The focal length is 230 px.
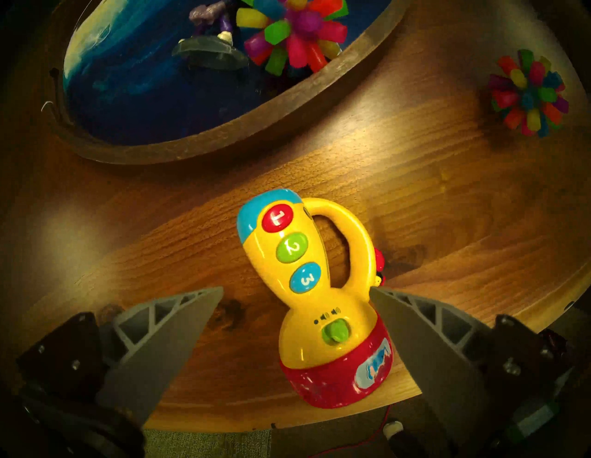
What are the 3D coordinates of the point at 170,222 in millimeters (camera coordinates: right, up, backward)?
(-117, 7, -204)

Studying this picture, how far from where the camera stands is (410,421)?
3.236 feet

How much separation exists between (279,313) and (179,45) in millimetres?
238

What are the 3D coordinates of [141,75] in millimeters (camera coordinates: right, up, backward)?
(-146, 147, -179)

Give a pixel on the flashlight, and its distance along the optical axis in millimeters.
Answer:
(307, 287), 142 millimeters

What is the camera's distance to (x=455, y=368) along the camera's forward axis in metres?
0.06

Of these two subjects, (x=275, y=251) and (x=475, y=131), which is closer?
(x=275, y=251)

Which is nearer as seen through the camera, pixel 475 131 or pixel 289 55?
pixel 289 55

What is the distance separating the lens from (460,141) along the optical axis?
0.559 feet

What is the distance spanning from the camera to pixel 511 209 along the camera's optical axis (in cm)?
17.1

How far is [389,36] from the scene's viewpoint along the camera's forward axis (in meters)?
0.13

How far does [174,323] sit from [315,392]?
0.319 feet

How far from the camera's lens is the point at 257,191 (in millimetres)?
193

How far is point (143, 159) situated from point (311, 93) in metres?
0.13

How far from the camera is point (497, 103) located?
5.47 inches

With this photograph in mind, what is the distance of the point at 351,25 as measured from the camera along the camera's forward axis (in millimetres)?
158

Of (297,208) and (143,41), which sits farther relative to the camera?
(143,41)

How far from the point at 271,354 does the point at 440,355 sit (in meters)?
0.18
